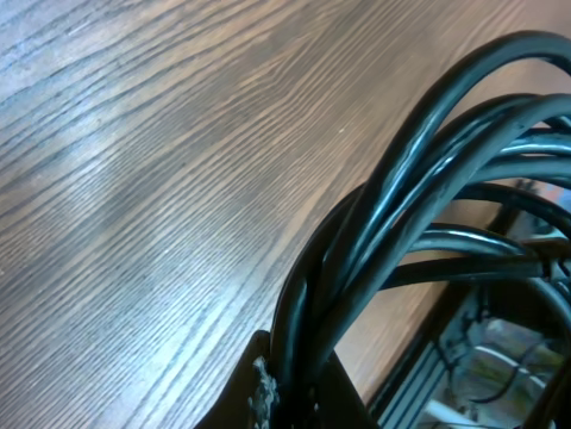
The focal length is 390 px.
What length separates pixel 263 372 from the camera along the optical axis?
7.3 cm

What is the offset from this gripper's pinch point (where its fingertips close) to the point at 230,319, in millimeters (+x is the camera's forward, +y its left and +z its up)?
(170, 40, -38)

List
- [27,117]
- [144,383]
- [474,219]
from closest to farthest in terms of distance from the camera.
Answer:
[27,117] → [144,383] → [474,219]

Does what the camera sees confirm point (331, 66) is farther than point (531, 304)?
No

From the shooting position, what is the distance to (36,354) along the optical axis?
0.660 ft

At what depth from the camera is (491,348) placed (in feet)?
1.315

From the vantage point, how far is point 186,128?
9.03 inches

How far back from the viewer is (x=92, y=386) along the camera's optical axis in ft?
0.721

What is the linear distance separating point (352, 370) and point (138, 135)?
26.7 cm

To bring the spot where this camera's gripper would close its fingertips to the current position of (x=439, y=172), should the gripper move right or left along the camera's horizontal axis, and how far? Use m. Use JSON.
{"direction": "right", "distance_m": 0.027}

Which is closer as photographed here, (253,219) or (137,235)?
(137,235)

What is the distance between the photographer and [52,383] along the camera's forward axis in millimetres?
208

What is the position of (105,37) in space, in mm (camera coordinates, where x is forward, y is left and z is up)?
(199, 92, 90)

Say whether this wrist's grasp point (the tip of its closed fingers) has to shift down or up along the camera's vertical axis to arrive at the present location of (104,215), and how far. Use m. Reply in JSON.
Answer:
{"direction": "up", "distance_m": 0.034}

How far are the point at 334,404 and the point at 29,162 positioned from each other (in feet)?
0.625

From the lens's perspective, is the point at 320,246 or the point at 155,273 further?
the point at 155,273

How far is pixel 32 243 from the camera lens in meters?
0.194

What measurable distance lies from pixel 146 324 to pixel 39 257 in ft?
0.228

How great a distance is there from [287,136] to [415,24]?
0.168 metres

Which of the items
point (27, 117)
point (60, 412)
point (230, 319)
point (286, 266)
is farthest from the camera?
point (286, 266)

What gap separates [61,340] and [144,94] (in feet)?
0.454

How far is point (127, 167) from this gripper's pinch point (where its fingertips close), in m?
0.159

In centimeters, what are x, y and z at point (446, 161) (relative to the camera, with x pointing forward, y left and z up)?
(7.3, -3.1, 1.0)

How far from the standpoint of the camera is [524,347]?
14.92 inches

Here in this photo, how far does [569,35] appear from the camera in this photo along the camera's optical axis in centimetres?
50.8

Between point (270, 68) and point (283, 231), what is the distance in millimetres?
112

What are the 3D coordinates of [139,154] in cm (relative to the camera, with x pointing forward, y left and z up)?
(21.7, 8.1, 3.3)
